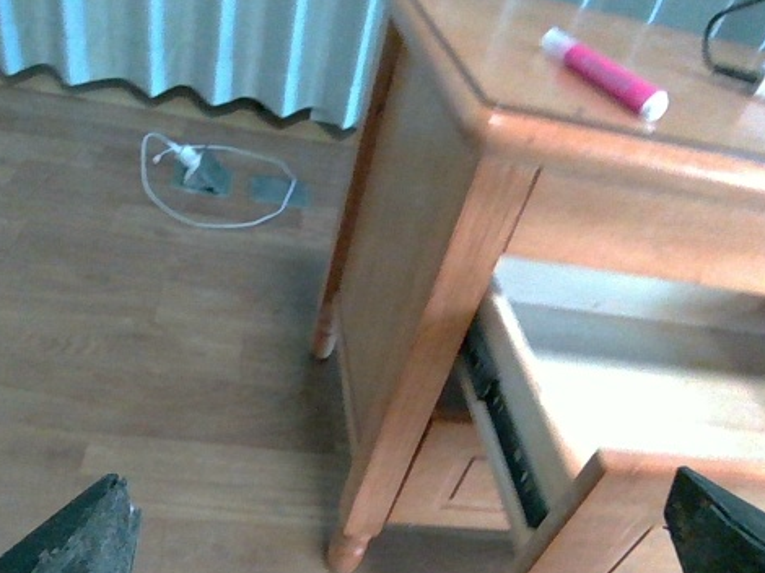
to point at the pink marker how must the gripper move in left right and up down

Right 6.8 inches and up 0.7 inches.

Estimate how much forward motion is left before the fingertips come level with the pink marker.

13.1 inches.

